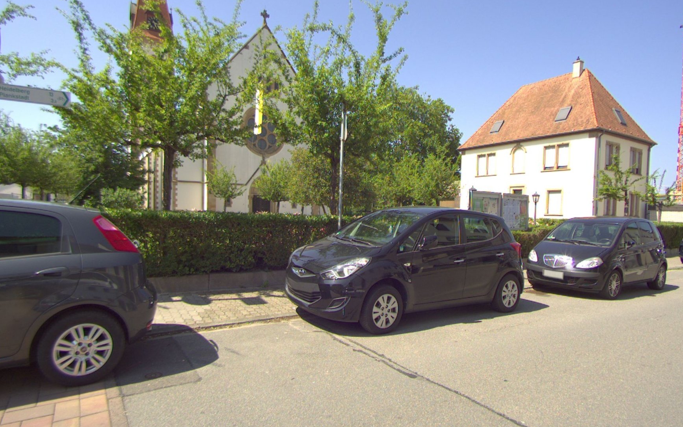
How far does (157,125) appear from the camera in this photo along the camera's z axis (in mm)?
6142

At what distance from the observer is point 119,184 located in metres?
36.2

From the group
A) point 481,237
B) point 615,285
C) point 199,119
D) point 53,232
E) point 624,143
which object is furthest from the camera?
point 624,143

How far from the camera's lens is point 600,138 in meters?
29.8

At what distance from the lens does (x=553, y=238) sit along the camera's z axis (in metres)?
8.72

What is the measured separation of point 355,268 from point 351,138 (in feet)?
15.7

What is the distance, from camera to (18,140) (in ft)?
56.3

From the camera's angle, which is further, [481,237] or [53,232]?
[481,237]

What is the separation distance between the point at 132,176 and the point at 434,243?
39.5m

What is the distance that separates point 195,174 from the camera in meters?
35.7

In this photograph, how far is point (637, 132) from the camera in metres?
33.7

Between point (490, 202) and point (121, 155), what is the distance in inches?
1362

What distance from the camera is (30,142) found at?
58.9 ft

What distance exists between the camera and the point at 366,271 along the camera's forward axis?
15.8 feet

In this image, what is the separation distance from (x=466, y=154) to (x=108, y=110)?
3538cm

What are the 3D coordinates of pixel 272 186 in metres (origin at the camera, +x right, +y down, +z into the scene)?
(-5.44, -2.03, 30.33)

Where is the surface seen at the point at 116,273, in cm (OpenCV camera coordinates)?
(-194, 50, 328)

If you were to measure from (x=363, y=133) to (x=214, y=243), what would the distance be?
3.96 metres

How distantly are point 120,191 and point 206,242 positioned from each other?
29259 millimetres

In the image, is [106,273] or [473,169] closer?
[106,273]

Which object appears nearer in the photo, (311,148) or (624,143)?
(311,148)

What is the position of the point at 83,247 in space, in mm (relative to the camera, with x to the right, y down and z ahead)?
(-2172, 277, 3196)

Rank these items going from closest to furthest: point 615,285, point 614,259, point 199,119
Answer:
point 199,119, point 614,259, point 615,285
